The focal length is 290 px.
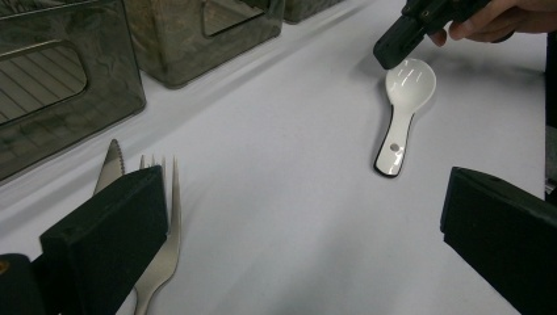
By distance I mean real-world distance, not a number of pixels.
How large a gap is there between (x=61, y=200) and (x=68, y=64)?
0.260ft

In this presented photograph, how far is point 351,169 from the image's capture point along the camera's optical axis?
0.194 metres

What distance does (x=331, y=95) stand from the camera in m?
0.248

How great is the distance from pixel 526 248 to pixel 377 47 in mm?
219

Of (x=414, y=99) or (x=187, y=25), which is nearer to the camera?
(x=187, y=25)

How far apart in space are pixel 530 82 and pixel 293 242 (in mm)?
334

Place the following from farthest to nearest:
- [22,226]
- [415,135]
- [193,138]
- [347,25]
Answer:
1. [347,25]
2. [415,135]
3. [193,138]
4. [22,226]

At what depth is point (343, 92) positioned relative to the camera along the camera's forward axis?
0.253 m

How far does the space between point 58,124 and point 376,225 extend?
0.191m

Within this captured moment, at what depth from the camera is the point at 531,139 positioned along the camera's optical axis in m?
0.243

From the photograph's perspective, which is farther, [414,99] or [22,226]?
[414,99]

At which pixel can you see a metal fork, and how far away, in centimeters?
[166, 260], 13.7 centimeters

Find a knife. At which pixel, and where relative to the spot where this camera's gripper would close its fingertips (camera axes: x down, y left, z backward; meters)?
(112, 163), offset (-0.004, 0.109, -0.056)

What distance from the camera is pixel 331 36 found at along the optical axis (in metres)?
0.323

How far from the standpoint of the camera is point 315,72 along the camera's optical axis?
0.269m

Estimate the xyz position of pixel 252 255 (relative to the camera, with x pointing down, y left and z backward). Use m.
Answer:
(0.050, 0.013, -0.147)

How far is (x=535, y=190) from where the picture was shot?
0.666 feet

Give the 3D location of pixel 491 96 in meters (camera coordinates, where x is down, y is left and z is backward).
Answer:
(-0.061, -0.212, -0.281)

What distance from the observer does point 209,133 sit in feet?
0.653

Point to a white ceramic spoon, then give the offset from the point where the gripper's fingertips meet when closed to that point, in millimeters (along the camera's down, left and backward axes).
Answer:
(402, 99), offset (-57, -96, -128)
